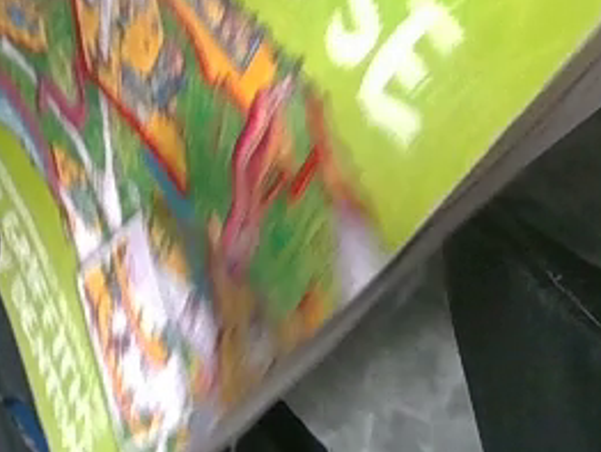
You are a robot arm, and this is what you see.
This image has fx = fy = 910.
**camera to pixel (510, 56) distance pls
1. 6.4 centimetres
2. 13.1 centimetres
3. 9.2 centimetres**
3.

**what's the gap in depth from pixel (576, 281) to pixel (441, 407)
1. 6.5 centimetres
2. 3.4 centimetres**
1.

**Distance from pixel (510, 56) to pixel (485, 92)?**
0.5 centimetres

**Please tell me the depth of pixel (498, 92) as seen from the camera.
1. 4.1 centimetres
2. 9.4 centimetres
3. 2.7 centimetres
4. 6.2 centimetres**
2.

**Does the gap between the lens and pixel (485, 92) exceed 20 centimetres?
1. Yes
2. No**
2.

